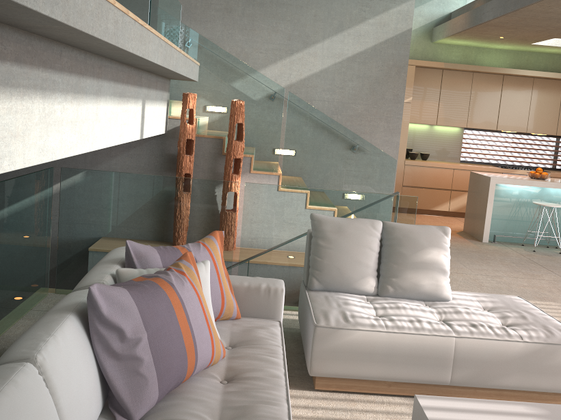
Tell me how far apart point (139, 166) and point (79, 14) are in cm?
444

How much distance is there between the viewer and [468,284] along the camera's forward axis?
19.7ft

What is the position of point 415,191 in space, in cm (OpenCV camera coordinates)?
(228, -31, 1021)

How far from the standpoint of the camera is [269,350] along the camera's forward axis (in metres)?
2.91

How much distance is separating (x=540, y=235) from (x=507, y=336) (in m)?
5.59

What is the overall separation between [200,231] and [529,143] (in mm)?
8226

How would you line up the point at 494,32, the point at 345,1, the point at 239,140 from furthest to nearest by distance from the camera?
1. the point at 494,32
2. the point at 345,1
3. the point at 239,140

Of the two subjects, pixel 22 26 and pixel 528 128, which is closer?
pixel 22 26

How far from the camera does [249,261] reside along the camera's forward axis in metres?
4.68

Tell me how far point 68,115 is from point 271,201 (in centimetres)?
186

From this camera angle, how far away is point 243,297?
132 inches

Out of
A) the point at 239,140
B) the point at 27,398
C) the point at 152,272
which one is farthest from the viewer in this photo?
the point at 239,140

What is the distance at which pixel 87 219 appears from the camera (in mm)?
4588

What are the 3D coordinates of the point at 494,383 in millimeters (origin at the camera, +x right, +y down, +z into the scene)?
(1189, 964, 3412)

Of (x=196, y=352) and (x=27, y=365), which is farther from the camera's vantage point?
(x=196, y=352)

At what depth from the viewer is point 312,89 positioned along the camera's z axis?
7871 millimetres

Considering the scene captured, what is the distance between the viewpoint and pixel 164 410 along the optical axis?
2282 millimetres

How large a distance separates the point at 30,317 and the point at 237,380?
2174 mm

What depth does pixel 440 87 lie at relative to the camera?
10.2 m

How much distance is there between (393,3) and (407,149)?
3.29m

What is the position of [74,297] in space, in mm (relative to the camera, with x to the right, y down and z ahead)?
(-805, 341, 2381)

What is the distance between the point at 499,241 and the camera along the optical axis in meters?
8.47

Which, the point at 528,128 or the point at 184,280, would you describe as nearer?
the point at 184,280
